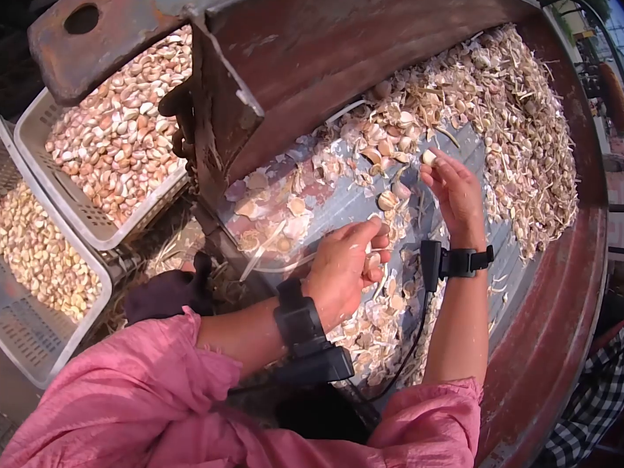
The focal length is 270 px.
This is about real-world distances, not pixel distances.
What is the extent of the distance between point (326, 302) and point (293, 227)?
0.111 meters

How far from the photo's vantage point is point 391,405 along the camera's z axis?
31.9 cm

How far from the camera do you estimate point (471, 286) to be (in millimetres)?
292

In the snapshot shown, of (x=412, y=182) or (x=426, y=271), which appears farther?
(x=412, y=182)

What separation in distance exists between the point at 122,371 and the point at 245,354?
108mm

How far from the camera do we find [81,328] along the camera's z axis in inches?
12.45

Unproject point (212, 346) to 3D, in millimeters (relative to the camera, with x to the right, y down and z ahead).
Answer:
(-82, 95, 202)

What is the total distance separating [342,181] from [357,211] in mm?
43

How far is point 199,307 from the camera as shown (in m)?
0.278

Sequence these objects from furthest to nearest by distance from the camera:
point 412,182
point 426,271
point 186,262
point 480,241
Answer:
point 186,262, point 412,182, point 426,271, point 480,241

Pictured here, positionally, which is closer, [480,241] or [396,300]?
[480,241]

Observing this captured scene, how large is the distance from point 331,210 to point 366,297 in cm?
12.7

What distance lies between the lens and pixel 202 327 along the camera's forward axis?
0.217 metres

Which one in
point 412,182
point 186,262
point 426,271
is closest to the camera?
point 426,271

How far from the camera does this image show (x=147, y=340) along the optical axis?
18.3 cm

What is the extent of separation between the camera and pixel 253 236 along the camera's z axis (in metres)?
0.291

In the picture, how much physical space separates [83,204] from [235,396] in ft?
1.814

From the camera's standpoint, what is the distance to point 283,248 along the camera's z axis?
0.315m

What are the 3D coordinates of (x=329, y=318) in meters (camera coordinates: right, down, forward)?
(0.017, 0.074, 0.232)

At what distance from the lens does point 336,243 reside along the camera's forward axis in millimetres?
265

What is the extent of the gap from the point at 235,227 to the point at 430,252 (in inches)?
9.96

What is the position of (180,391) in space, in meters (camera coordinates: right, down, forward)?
(-0.104, 0.132, 0.176)
